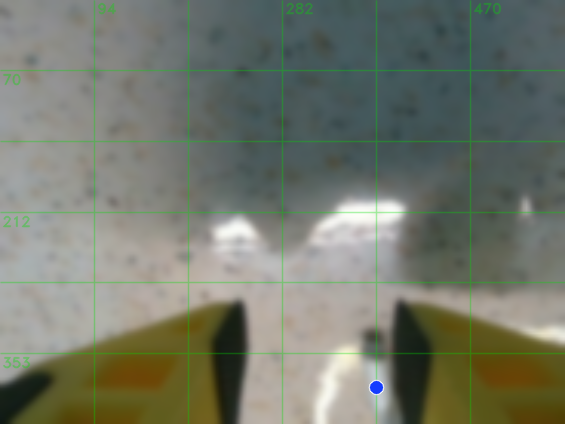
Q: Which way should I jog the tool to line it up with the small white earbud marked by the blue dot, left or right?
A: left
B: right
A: B
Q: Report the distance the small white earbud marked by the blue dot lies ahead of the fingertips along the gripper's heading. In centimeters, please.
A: 1.0 cm
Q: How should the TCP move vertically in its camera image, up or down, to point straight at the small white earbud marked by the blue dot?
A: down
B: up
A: A
